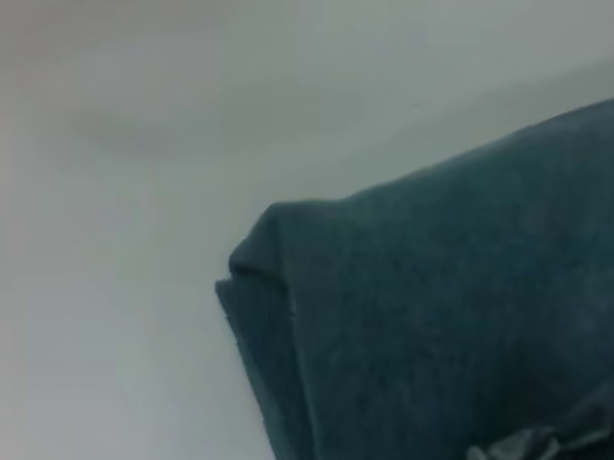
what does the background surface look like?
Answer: plain, smooth, off-white
distance camera the point at column 153, row 8
I need it in millimeters. Roughly is fine. Answer in a sentence.
Answer: The estimated depth of the point at column 153, row 8 from the camera is 335 mm.
I need to know: is the point at column 611, row 39 over 270 mm from the camera? True or false?
Answer: true
Is the point seen at column 502, row 342 nearer to the point the photo was taken from than the point at column 364, row 121? True or false?
Answer: true
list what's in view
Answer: A dark teal folded cloth and part of something shiny and grey at the bottom right edge.
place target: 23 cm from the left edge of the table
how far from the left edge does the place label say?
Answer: 23 cm
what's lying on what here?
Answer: dark teal cloth on a pale surface
Tell me the distance from the viewpoint to the point at column 135, row 111. I need it in millimeters. Roughly is fine. Answer in a sentence.
Answer: From where the picture was taken, the point at column 135, row 111 is about 319 mm away.
